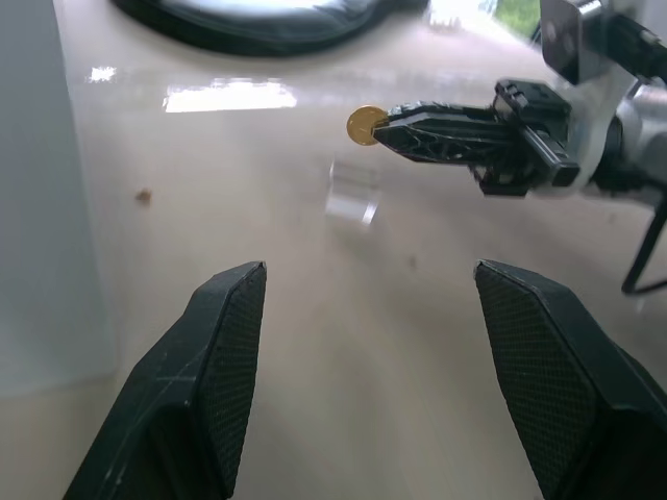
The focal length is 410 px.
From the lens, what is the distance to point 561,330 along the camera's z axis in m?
0.067

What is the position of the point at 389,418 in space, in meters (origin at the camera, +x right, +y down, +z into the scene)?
(0.022, 0.069, 0.170)

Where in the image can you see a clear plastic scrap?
(351, 192)

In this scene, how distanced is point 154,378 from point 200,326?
0.011m

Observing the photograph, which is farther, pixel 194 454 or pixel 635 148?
pixel 635 148

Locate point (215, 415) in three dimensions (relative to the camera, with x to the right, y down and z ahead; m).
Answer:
(-0.019, 0.026, 0.064)

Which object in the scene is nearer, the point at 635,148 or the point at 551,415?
the point at 551,415

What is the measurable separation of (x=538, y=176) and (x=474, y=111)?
0.169ft

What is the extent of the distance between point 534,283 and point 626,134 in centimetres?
20.4

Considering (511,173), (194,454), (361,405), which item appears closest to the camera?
(194,454)

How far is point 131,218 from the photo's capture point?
221 mm

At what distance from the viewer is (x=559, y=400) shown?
66 mm

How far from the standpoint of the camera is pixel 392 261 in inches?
9.39

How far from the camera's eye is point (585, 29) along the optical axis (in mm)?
193

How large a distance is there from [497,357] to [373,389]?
0.317 feet

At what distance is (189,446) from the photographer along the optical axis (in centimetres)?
6.0

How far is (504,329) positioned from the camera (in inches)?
3.38

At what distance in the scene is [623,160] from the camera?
23.0 centimetres
